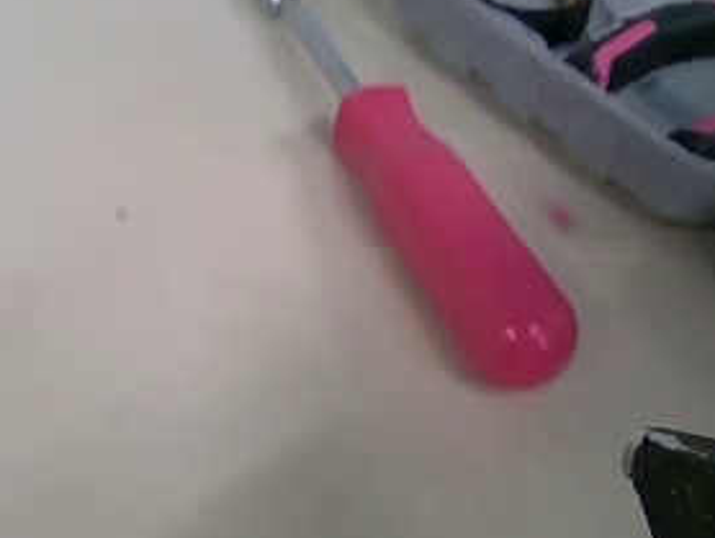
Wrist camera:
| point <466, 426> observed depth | 19.2 centimetres |
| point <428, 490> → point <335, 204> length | 7.6 centimetres |
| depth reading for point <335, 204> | 23.0 centimetres |
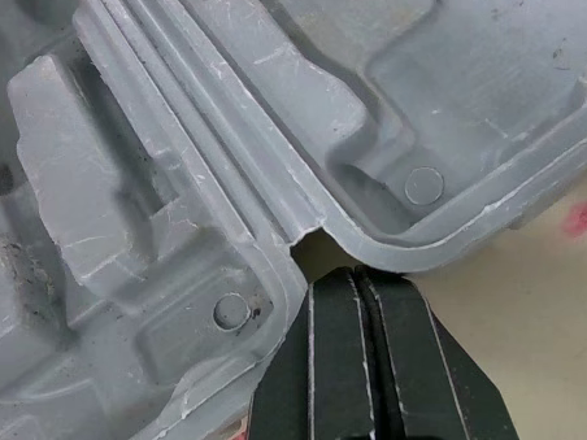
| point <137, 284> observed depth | 11.0 centimetres |
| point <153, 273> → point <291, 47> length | 5.7 centimetres |
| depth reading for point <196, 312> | 11.3 centimetres |
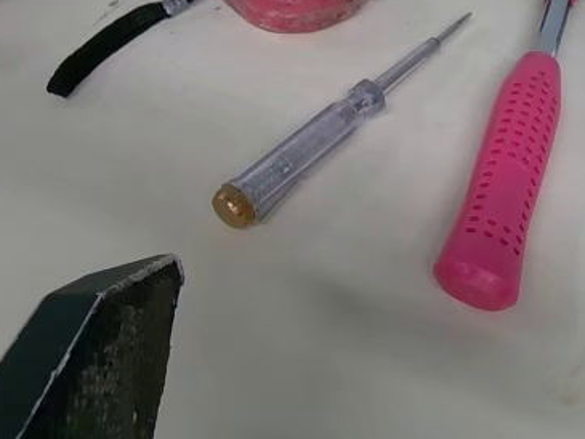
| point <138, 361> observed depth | 8.3 centimetres |
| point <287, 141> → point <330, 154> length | 1.5 centimetres |
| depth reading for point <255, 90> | 23.5 centimetres |
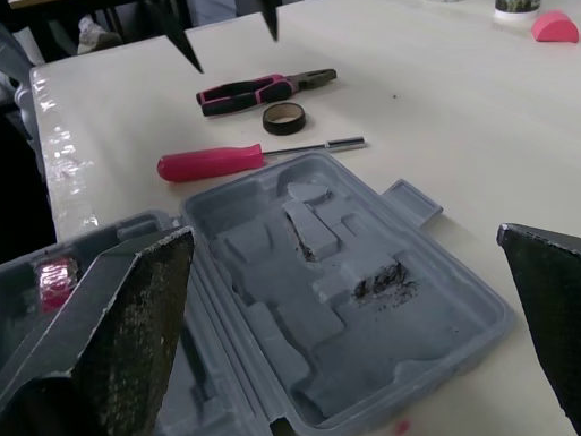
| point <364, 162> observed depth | 36.9 centimetres |
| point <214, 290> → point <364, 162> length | 17.7 centimetres |
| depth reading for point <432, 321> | 23.6 centimetres |
